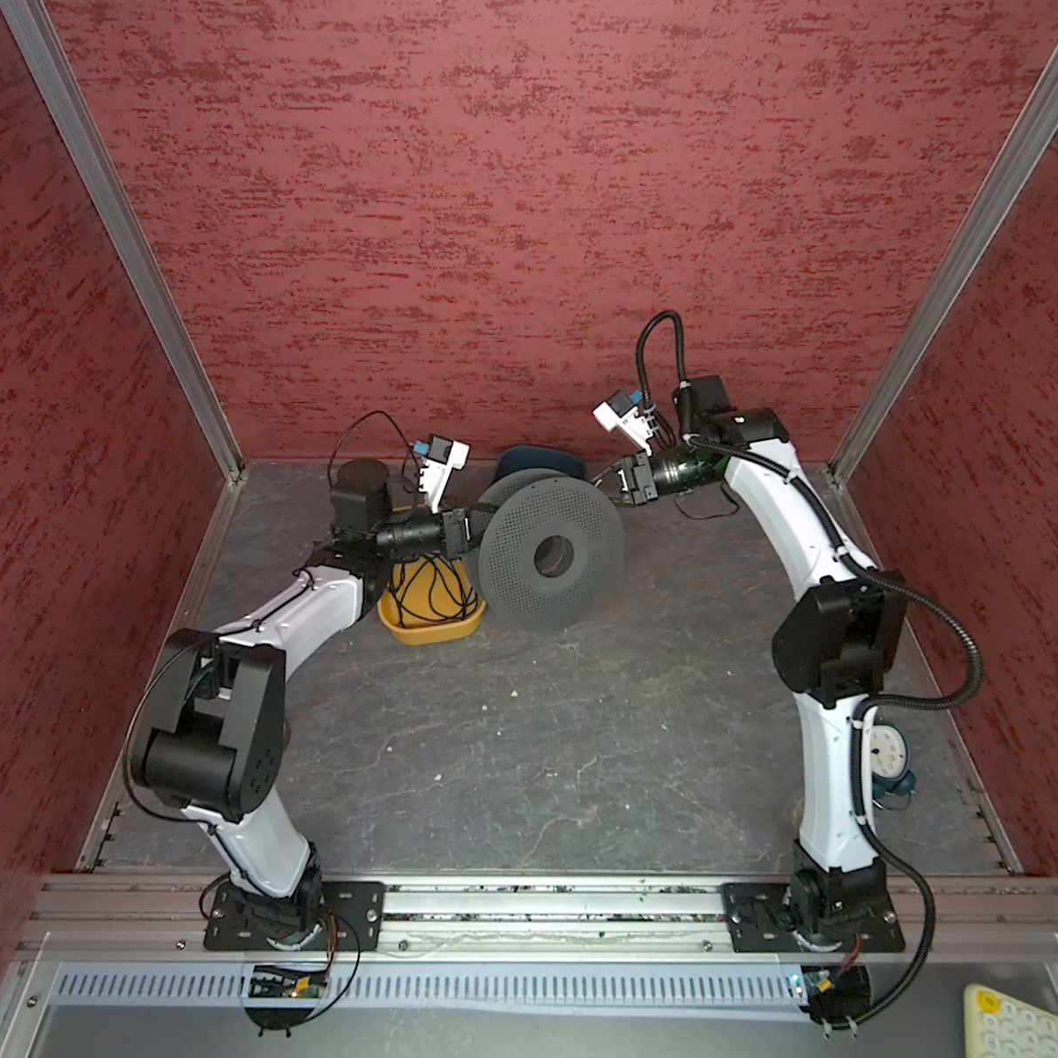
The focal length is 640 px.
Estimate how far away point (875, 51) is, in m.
0.74
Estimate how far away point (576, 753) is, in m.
0.89
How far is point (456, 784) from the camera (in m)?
0.86
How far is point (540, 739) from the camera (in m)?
0.90
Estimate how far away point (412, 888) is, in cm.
79.6
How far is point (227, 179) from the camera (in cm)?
86.4
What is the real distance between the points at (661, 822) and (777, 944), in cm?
17.5
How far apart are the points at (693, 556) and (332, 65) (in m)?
0.88
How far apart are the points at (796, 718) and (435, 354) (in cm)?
79.8
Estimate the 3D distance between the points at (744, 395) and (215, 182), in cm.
89.8
